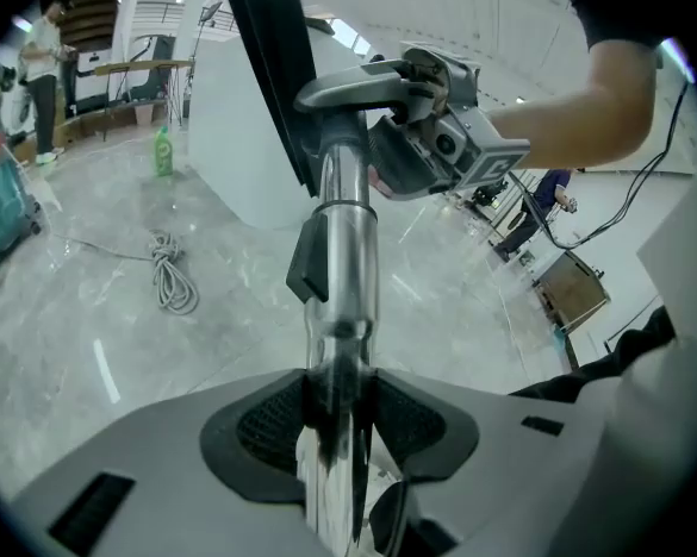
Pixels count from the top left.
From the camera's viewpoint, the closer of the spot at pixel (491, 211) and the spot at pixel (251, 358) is the spot at pixel (251, 358).
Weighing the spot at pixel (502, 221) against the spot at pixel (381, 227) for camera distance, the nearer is the spot at pixel (381, 227).
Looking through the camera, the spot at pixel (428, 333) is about 53.5 cm away.
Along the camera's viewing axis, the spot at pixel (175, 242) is 38.1 cm out.
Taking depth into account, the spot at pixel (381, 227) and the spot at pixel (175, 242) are 85.6 cm apart.
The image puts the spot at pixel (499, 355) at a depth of 61.7 cm.
